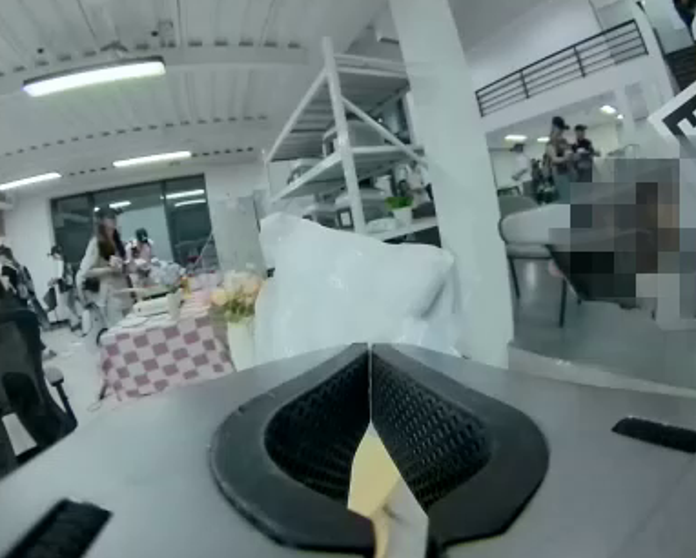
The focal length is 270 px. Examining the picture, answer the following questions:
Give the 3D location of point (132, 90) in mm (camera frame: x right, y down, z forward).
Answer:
(-2444, -1899, 2119)

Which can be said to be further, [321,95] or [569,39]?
[569,39]

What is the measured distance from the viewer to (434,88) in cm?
108.2

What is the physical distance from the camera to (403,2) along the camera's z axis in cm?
97.9

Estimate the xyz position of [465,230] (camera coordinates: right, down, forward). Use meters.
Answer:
(0.568, -0.217, 1.248)

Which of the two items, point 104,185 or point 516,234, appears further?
point 104,185

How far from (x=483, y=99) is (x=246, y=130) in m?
6.030

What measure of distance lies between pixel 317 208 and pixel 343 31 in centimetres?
182.6

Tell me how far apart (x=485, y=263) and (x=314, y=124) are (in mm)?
1549

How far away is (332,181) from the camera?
6.910 ft

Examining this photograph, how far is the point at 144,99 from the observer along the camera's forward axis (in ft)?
7.838

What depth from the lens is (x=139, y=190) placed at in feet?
14.237

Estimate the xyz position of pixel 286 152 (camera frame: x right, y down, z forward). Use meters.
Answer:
(-0.612, -1.209, 2.448)

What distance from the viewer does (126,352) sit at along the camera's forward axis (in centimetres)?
128.5

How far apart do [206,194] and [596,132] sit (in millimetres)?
8642

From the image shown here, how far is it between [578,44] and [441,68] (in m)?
6.272

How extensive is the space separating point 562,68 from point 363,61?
6.409 metres

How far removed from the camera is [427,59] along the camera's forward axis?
3.412ft

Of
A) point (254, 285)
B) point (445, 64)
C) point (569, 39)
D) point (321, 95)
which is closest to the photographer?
point (254, 285)

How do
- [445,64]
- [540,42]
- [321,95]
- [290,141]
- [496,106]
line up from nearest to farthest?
[445,64] < [321,95] < [290,141] < [540,42] < [496,106]

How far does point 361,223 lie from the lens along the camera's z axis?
1214 mm

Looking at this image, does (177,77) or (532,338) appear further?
(177,77)

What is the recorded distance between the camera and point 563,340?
4.144 feet
